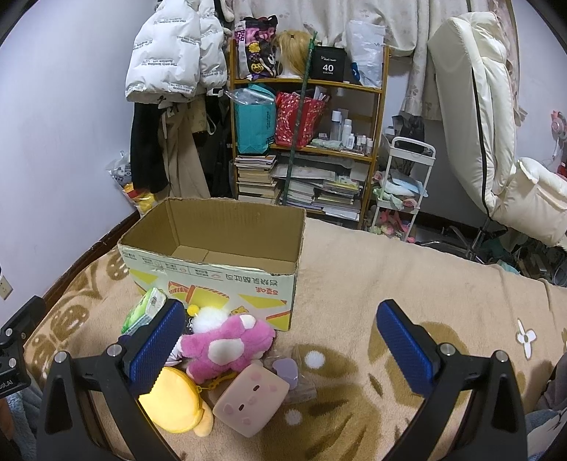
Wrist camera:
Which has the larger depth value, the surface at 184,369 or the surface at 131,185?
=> The surface at 131,185
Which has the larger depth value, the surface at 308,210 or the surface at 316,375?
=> The surface at 308,210
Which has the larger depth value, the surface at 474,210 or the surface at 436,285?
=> The surface at 474,210
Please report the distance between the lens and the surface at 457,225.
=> 1158 mm
